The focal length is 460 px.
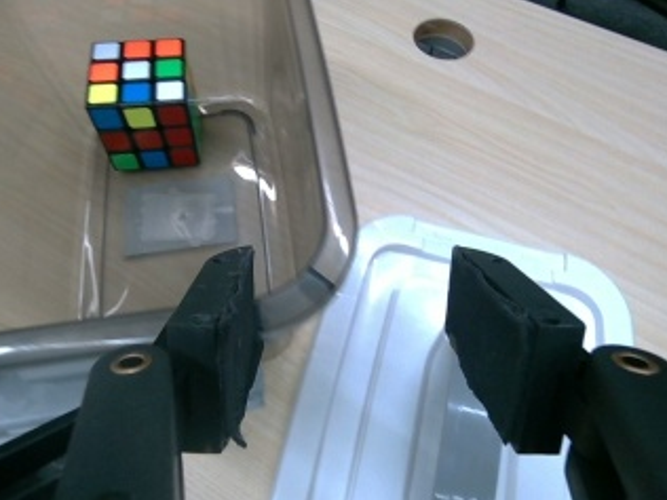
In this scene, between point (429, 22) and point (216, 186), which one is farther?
point (429, 22)

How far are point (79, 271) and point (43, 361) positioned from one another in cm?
17.5

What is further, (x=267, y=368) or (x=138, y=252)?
(x=138, y=252)

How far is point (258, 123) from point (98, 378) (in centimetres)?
28.9

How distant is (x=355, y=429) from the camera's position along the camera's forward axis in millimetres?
234

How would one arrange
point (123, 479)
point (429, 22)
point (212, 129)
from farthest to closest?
point (429, 22) > point (212, 129) > point (123, 479)

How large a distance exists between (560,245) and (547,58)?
0.17 m

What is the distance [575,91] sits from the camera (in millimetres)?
361

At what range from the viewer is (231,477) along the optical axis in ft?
0.74

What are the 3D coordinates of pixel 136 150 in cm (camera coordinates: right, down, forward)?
(-12.3, -6.2, 28.0)

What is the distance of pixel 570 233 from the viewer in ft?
0.99

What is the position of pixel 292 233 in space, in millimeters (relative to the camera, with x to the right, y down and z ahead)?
(-25, -10, 280)

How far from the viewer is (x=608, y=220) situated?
0.31 meters

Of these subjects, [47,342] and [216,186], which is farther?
[216,186]

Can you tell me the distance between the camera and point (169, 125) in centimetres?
26.7

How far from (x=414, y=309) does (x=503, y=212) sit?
0.316 feet

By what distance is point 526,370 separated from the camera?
7.3 cm

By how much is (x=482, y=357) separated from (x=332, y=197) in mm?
78

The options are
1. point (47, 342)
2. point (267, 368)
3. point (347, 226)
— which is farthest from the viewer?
point (267, 368)

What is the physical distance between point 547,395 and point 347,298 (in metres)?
0.19

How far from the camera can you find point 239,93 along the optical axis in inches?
13.35

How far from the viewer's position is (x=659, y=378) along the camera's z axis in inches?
2.55

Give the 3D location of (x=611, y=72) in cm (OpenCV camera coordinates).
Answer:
(22.0, -14.1, 37.3)
